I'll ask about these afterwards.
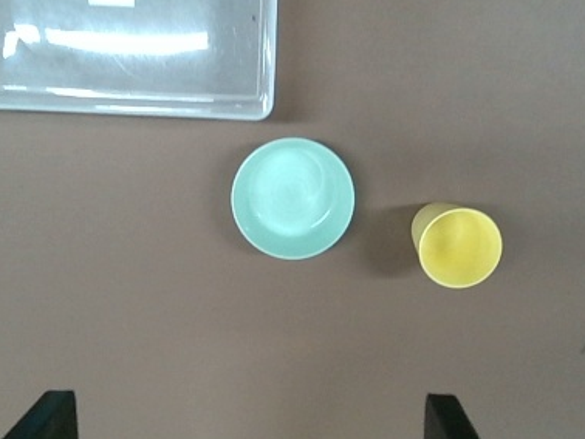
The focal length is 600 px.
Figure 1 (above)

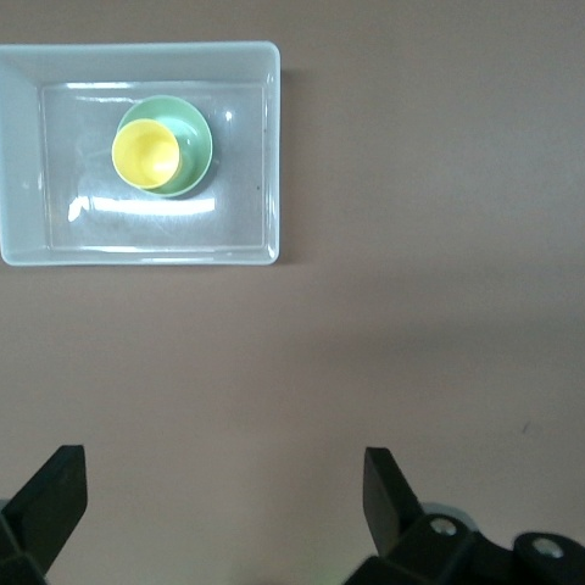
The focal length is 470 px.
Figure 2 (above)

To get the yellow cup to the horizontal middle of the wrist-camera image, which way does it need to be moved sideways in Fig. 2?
Right

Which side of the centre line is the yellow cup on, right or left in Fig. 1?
Right

